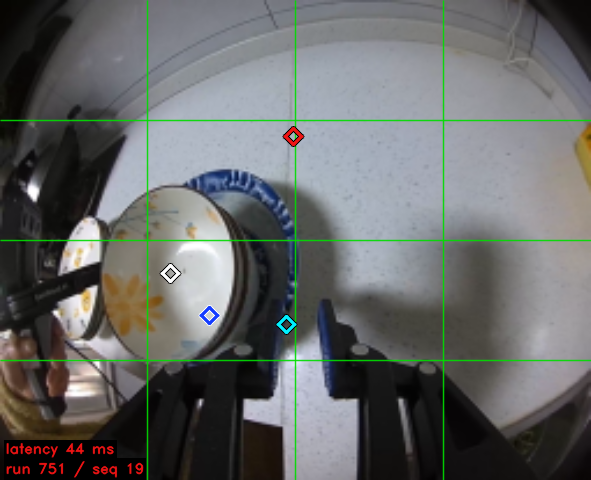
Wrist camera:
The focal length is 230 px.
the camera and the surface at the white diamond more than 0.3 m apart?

nope

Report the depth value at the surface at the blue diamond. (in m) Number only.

0.156

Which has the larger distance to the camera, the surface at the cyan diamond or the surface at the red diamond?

surface at the red diamond

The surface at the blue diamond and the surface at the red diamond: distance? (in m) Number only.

0.213

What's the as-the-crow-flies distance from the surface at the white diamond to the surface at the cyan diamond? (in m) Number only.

0.110

